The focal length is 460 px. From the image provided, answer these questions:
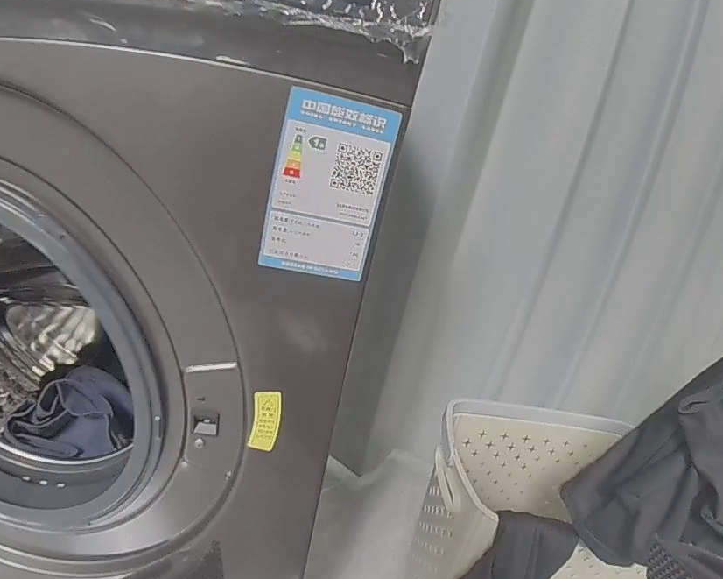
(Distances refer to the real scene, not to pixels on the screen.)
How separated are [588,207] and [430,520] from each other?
676 mm

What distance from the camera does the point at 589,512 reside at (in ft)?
1.323

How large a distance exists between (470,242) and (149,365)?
2.321 ft

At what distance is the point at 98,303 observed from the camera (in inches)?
11.54

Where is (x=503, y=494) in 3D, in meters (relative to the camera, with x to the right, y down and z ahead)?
(0.249, 0.368, 0.739)

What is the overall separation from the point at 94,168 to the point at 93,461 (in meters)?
0.325

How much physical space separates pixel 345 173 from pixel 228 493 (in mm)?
278

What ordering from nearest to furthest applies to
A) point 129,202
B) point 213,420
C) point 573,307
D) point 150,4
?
point 150,4 → point 129,202 → point 213,420 → point 573,307

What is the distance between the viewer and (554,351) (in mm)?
959

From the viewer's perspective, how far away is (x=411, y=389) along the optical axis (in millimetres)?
966

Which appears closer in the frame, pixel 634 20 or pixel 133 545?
pixel 133 545

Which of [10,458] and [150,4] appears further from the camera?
[10,458]

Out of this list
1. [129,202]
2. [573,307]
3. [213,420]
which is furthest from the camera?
[573,307]

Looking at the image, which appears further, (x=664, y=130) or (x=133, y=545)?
(x=664, y=130)

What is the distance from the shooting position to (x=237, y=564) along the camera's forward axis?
0.396 metres

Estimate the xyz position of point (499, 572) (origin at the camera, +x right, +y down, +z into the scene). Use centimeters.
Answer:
(14.7, 31.5, 43.4)

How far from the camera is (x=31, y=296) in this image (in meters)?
0.597

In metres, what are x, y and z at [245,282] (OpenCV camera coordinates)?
(-0.076, -0.005, 0.295)

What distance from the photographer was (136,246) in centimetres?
28.6

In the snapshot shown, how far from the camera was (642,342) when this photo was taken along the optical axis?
3.192ft

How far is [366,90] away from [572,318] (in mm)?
832

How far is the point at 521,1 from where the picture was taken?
0.708 meters

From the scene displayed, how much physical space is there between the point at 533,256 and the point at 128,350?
74.0 cm
